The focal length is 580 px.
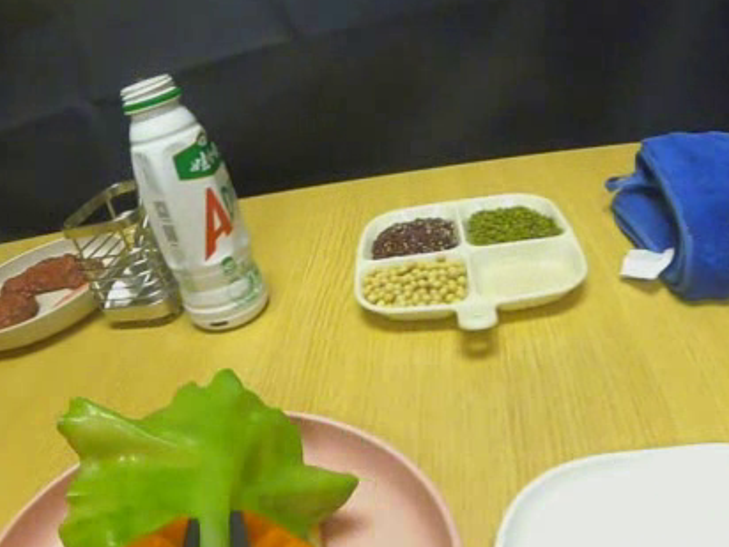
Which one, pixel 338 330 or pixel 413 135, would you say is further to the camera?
pixel 413 135

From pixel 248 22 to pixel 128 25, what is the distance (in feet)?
0.531

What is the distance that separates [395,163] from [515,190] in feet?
0.738

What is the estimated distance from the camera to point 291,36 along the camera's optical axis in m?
0.643

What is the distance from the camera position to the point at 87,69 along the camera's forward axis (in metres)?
0.670

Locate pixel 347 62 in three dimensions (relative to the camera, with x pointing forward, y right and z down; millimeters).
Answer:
(657, -9, -288)

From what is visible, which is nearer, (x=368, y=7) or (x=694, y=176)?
(x=694, y=176)

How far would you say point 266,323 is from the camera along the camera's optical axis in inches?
16.06

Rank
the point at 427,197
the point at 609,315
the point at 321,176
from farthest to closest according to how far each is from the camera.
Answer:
the point at 321,176 > the point at 427,197 > the point at 609,315

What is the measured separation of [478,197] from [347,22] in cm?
32.7

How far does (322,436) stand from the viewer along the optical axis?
0.257 metres

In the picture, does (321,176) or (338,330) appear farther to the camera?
(321,176)

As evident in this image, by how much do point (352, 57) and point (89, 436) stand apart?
0.616 meters

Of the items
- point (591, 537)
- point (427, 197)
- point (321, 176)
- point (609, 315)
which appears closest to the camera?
point (591, 537)

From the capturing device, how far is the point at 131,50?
0.656 m

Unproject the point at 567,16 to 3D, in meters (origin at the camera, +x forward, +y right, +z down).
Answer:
(0.613, 0.265, -0.349)

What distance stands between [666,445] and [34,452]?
363 mm

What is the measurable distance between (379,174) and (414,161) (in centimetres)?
4.8

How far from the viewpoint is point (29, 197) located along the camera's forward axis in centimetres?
75.7

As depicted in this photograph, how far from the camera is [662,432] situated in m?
0.249

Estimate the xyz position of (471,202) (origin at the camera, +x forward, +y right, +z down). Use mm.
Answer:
(477, 91, -67)

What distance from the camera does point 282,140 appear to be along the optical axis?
0.706 meters

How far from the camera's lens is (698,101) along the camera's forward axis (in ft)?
2.119
